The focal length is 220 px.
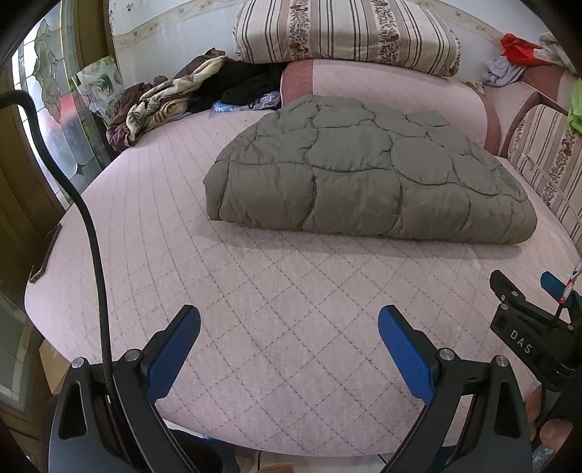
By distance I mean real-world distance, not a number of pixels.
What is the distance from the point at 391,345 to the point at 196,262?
0.23 m

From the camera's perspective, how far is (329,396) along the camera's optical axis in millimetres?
153

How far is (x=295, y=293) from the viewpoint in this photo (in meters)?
0.22

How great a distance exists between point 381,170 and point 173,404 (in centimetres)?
31.0

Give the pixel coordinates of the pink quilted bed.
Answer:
(254, 290)

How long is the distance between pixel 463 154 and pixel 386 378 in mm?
319

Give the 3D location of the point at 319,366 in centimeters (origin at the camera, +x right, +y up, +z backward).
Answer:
(2.5, -10.5, -17.1)

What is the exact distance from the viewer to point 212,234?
28.1cm

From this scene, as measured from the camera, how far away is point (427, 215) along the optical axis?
8.38 inches

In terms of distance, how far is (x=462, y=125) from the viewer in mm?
497

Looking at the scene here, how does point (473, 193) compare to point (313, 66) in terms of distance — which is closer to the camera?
point (473, 193)

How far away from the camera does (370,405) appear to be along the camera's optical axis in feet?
0.47

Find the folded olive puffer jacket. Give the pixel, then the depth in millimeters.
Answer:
[363,182], 211 millimeters

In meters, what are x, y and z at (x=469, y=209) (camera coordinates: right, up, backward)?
(0.213, 0.041, -0.202)

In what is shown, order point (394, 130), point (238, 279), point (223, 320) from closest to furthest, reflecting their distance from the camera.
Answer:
point (223, 320) → point (238, 279) → point (394, 130)

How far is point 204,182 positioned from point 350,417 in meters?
0.28

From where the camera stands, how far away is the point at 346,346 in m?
0.18

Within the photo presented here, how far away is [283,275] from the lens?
9.18 inches
